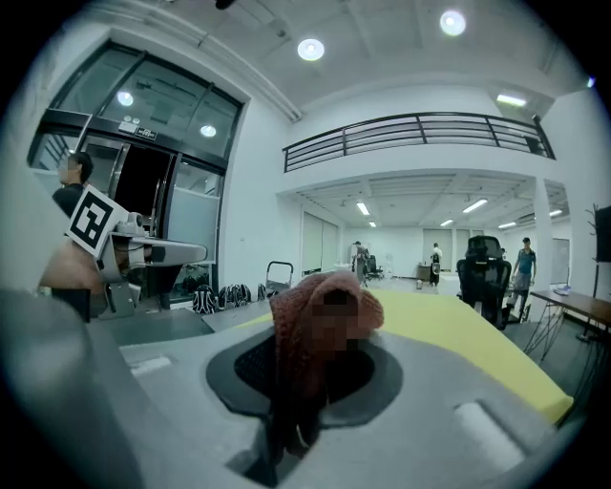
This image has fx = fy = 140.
Q: Which has the lower depth value, pixel (x=283, y=155) or pixel (x=242, y=280)?
A: Pixel (x=242, y=280)
Q: Which has the lower depth value, pixel (x=239, y=268) or pixel (x=302, y=116)?
A: Pixel (x=239, y=268)
Q: Which has the lower depth value, pixel (x=259, y=156) or pixel (x=222, y=216)?
A: Pixel (x=222, y=216)
Q: the depth at pixel (x=326, y=163)? (in m)
A: 2.56 m
